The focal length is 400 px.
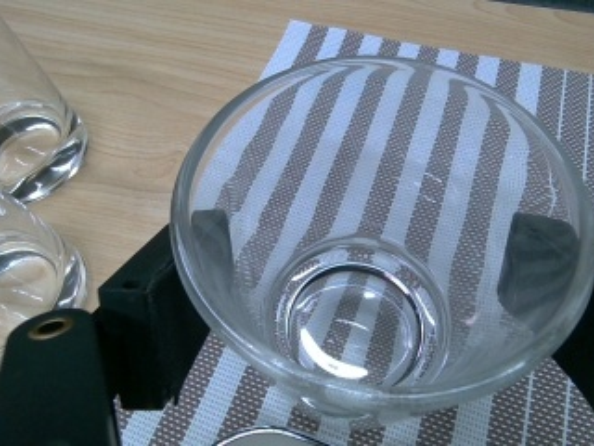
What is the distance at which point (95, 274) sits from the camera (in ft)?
0.619

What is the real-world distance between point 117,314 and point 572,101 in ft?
0.749

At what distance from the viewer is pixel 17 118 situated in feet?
0.617

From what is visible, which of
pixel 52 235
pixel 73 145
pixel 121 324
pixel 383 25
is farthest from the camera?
pixel 383 25

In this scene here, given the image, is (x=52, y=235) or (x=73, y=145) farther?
(x=73, y=145)

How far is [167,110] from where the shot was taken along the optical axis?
23.3cm

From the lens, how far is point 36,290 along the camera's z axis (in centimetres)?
18.4

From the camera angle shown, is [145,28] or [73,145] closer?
[73,145]

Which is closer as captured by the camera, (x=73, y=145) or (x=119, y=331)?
(x=119, y=331)

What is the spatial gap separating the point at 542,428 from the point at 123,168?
0.219m

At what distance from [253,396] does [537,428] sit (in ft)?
0.334

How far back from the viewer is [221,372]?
0.522ft

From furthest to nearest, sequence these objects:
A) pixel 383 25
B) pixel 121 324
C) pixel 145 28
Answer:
1. pixel 145 28
2. pixel 383 25
3. pixel 121 324

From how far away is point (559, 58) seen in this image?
0.212 metres

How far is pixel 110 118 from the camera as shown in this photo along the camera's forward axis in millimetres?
237

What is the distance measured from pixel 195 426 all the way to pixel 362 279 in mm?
84

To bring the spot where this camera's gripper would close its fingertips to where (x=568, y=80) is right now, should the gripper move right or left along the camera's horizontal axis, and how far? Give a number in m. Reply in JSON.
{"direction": "right", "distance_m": 0.127}

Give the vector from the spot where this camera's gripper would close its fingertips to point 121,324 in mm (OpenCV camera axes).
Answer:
(-46, 10, -45)

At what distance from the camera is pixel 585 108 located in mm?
193

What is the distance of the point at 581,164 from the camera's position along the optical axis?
0.584 ft

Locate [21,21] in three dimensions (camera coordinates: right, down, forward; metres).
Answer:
(-0.192, -0.141, 0.298)

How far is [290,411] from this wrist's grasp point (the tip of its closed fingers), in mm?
76

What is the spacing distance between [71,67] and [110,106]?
0.168 feet

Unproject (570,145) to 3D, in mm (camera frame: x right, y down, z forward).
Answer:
(133, -37, 184)

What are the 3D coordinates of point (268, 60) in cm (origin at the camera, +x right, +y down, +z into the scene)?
(-1.7, -9.7, 24.2)

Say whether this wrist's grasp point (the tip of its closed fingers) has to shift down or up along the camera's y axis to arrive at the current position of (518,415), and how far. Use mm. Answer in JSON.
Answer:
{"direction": "down", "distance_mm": 61}

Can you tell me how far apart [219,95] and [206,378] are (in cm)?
15.2
